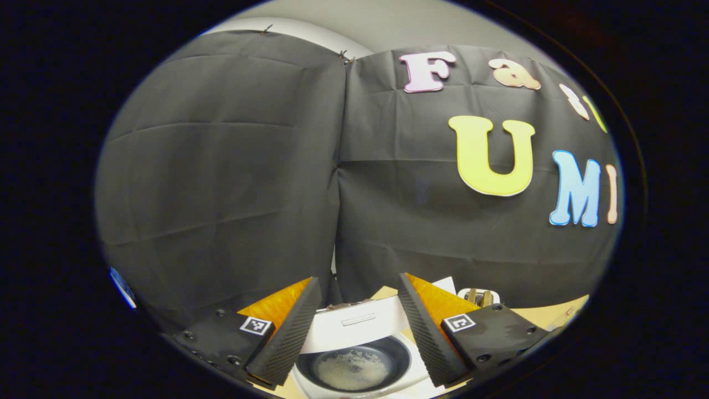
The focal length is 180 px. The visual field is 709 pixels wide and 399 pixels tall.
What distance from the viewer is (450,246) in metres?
0.593

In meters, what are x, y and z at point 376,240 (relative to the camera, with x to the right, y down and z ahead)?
(0.086, 0.192, 0.758)

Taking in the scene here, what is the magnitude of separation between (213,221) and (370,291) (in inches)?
32.46

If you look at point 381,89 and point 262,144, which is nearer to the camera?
point 262,144

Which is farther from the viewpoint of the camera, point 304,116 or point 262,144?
point 304,116

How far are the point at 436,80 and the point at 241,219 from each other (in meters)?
1.055

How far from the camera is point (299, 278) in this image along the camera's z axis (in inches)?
29.45

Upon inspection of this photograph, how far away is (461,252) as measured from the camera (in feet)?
1.876

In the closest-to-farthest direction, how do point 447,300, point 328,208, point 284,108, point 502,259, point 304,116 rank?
point 447,300, point 502,259, point 284,108, point 304,116, point 328,208

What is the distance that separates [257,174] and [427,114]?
0.726 metres

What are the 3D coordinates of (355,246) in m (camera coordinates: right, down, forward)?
(-0.007, 0.239, 0.822)

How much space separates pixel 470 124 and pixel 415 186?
36.2cm

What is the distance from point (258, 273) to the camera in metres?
0.608

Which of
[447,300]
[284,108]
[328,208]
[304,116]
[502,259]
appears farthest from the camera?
[328,208]

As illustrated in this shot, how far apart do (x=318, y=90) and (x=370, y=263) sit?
3.292 ft

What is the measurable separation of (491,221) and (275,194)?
2.712 ft

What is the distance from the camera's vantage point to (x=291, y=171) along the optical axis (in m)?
0.686

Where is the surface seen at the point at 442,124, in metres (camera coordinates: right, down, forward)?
(0.331, -0.343, 0.570)

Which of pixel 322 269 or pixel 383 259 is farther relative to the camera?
pixel 322 269

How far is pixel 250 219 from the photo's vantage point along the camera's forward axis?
0.582m

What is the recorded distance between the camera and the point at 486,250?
1.681 ft

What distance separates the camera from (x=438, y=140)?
1.920ft

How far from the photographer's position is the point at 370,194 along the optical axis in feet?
2.487
